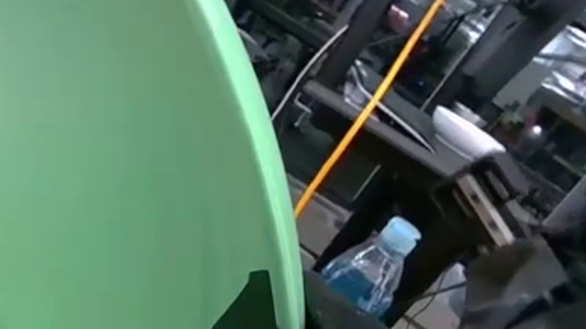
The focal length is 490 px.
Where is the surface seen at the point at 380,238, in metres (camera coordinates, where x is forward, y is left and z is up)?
(0.464, -0.079, -0.069)

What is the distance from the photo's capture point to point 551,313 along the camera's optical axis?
28.7 cm

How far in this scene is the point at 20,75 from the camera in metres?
0.122

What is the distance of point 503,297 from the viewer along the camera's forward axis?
0.943 feet

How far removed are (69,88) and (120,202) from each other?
0.102 ft

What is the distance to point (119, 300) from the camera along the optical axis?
13.3cm

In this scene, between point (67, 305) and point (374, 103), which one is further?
point (374, 103)

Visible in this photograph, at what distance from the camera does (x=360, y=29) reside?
2.914 ft

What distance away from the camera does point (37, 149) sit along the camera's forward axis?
12.9 centimetres

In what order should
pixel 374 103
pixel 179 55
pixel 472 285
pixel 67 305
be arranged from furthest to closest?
pixel 374 103, pixel 472 285, pixel 67 305, pixel 179 55

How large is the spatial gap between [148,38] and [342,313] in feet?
0.214

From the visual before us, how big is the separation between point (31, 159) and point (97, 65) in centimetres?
4.1

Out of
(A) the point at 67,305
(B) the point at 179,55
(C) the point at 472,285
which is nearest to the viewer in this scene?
(B) the point at 179,55

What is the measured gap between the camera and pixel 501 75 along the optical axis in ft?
3.341

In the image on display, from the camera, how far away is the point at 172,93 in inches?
4.00

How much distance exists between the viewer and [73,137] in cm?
12.3

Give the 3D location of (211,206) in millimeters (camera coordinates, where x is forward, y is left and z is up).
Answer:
(106, 18, -9)

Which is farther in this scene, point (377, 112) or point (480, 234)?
point (377, 112)

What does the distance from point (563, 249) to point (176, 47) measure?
0.287 metres

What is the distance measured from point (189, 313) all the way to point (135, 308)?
2.0 cm

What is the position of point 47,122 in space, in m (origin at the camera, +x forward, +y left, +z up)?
(0.124, 0.065, 0.011)

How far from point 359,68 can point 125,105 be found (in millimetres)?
844
